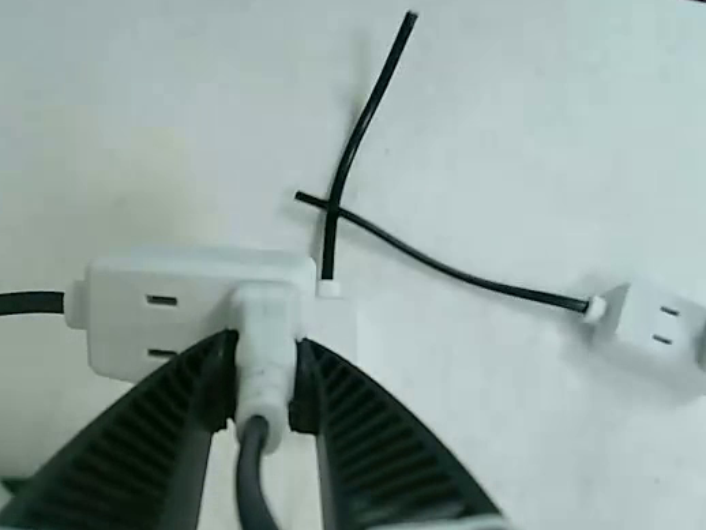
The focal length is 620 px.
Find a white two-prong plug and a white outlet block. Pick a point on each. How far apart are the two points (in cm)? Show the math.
White two-prong plug: at (263, 363), depth: about 12.5 cm
White outlet block: at (162, 309), depth: about 15.9 cm
Difference in the image plane: about 2.8 cm
Depth difference = 15.9 - 12.5 = 3.4 cm
Distance = sqrt(difference in the image plane^2 + depth difference^2) = sqrt(2.8^2 + 3.4^2) = 4.4 cm
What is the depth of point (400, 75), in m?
0.30
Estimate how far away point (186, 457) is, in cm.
10.0
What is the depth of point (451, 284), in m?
0.26
